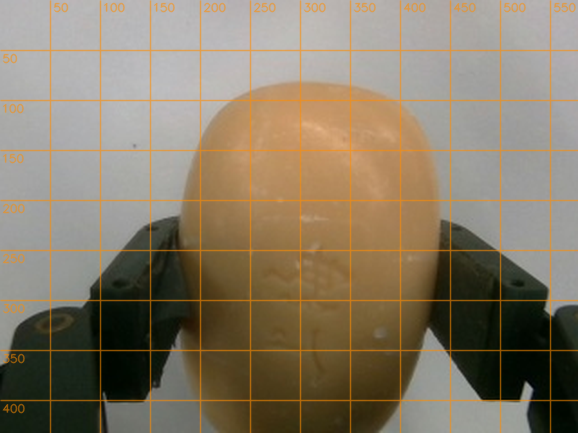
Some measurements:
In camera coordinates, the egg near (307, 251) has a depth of 8 centimetres.
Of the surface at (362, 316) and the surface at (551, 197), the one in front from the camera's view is the surface at (362, 316).
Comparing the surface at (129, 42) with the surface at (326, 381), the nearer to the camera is the surface at (326, 381).
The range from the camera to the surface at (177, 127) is 15 centimetres.
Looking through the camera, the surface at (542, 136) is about 16 centimetres away.
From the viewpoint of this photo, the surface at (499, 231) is 16 centimetres away.
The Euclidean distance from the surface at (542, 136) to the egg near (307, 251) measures 13 centimetres.
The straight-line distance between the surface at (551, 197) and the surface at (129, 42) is 17 centimetres.
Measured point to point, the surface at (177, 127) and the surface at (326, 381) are 11 centimetres apart.
